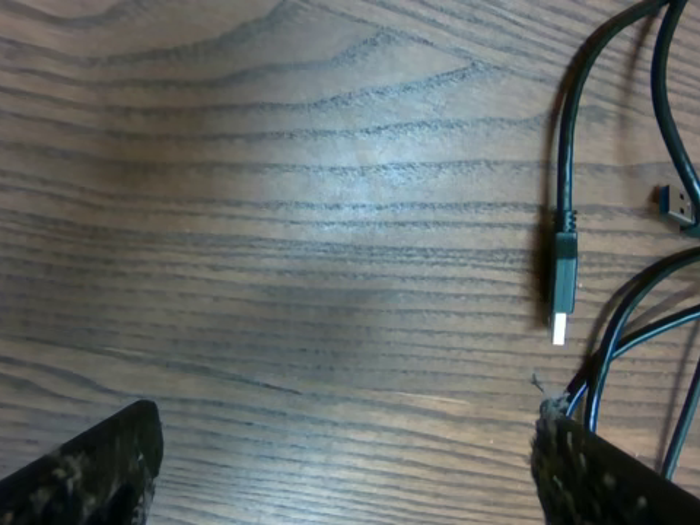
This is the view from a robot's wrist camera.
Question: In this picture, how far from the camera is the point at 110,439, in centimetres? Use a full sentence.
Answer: The point at 110,439 sits 7.7 centimetres from the camera.

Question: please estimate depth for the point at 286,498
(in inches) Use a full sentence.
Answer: From where the picture was taken, the point at 286,498 is about 6.9 inches away.

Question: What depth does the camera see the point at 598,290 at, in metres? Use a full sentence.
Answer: The point at 598,290 lies at roughly 0.184 metres from the camera.

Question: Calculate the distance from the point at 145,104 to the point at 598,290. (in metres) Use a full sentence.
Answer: The direct distance between the point at 145,104 and the point at 598,290 works out to 0.175 metres.

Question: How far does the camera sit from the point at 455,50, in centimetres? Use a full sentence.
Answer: The range from the camera to the point at 455,50 is 15.7 centimetres.

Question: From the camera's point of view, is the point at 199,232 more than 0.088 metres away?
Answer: yes

